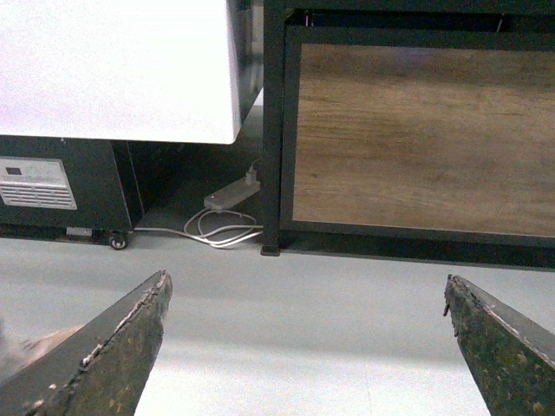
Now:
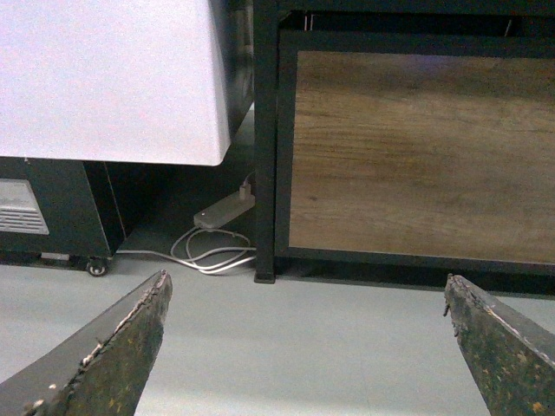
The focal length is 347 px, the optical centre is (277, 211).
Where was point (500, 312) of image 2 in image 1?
on the gripper
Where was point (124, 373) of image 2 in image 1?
on the gripper
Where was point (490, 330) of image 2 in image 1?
on the gripper
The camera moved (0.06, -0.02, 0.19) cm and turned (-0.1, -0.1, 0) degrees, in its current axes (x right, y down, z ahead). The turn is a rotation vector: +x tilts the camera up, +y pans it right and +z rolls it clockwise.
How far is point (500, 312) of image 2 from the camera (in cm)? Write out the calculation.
Match in image 1: it moves with the camera, so can't triangulate
Depth by eye ≈ 8.0 cm
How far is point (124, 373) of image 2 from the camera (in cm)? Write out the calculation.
Match in image 1: it moves with the camera, so can't triangulate
Depth by eye ≈ 7.7 cm
